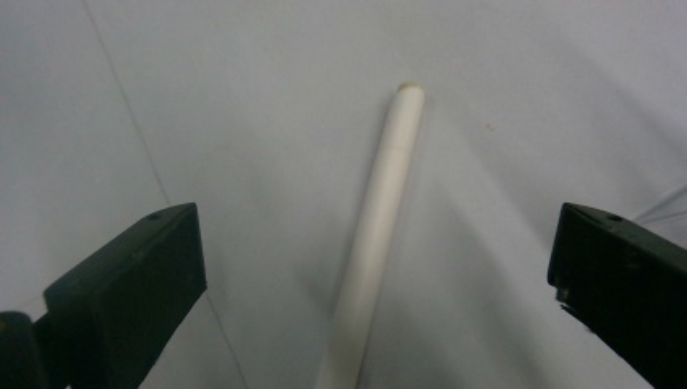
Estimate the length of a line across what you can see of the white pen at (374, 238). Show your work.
Physical span ~ 1.3 cm
Opposite edges: (355, 233), (389, 242)
Span in the image = sqrt((389 - 355)**2 + (242 - 233)**2) = 35 px
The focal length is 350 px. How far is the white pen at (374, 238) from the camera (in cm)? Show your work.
Depth = focal length * physical span / span in the image = 350 * 1.3 / 35 = 13.0 cm
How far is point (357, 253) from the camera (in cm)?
12.3
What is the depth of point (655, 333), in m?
0.06
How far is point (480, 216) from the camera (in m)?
0.13
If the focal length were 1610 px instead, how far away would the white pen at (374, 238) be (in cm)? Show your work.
Depth = focal length * physical span / span in the image = 1610 * 1.3 / 35 = 59.8 cm
